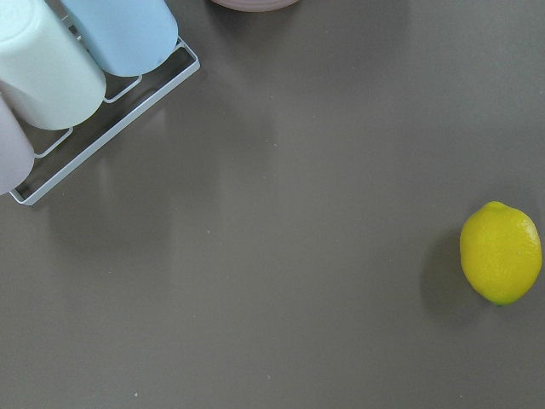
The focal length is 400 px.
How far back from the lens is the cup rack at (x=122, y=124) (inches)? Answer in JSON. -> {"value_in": 15.8}
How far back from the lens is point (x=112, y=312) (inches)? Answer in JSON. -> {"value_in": 15.0}
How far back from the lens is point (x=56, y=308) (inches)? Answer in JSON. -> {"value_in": 15.0}
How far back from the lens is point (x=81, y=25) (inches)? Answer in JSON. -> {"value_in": 11.3}
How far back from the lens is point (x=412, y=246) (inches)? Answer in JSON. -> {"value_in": 15.5}
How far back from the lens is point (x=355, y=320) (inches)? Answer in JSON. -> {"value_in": 15.0}
